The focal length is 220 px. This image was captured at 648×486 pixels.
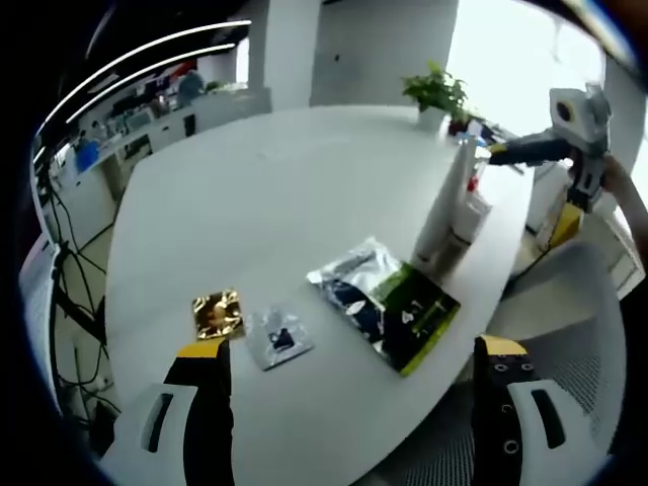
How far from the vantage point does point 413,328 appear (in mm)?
216

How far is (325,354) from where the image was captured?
0.19 metres

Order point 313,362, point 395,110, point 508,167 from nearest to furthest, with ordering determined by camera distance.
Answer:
point 313,362
point 508,167
point 395,110

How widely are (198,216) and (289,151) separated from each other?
307 mm

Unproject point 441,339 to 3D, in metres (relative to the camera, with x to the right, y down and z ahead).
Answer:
(0.110, 0.102, 0.210)

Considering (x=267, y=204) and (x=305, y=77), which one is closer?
(x=267, y=204)

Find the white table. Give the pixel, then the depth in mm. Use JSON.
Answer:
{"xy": [284, 182], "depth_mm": 401}

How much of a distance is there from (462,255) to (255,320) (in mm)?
239

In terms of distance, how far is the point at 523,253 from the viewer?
137.1cm

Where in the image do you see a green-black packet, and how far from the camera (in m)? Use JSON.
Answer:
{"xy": [417, 319], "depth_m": 0.223}

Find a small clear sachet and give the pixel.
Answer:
[276, 337]

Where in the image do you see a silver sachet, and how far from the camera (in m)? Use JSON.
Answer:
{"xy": [354, 281], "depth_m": 0.254}

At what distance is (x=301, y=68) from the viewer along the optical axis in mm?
1921

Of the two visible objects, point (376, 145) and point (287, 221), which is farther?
point (376, 145)

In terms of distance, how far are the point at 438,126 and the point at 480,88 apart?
1.46m

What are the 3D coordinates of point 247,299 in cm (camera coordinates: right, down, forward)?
(-11.2, 5.8, 22.5)

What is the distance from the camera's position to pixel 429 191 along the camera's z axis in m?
0.43

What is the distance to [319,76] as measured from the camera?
2.31m

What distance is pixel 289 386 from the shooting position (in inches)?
6.57

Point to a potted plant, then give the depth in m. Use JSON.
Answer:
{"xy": [435, 89], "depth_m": 0.753}

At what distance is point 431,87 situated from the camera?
29.86 inches

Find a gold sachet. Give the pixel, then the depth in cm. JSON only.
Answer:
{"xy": [218, 314], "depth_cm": 20.6}

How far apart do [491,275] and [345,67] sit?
3053 millimetres
